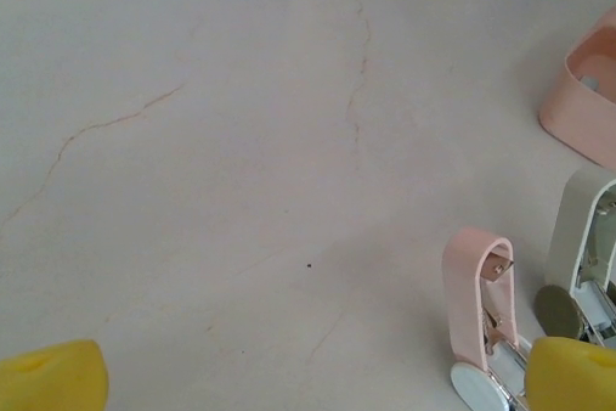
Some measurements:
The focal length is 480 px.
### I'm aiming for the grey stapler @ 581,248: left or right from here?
The grey stapler @ 581,248? right.

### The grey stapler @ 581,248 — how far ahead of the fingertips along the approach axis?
I'd say 0.098 m.

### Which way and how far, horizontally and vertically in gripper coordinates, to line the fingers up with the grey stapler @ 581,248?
It's 0.111 m to the right and 0.037 m down in the gripper's frame.

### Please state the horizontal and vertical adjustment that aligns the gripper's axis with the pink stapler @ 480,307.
To line the gripper up with the pink stapler @ 480,307 in its own frame, it should move 0.059 m to the right and 0.040 m down.

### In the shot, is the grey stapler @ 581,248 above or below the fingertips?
The grey stapler @ 581,248 appears above the fingertips in the shot.

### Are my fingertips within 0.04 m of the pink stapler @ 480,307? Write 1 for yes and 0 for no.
0

